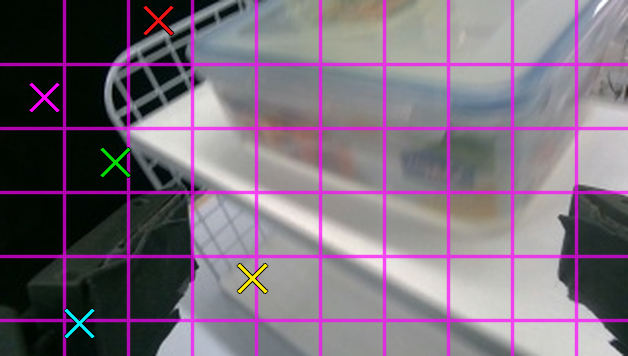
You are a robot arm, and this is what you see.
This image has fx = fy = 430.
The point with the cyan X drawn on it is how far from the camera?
6.4 centimeters

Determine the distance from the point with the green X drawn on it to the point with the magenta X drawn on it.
24.3 centimeters

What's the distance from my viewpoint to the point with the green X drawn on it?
125.8 centimeters

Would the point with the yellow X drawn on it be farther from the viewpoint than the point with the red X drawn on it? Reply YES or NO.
NO

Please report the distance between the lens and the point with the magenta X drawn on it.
110.5 centimeters

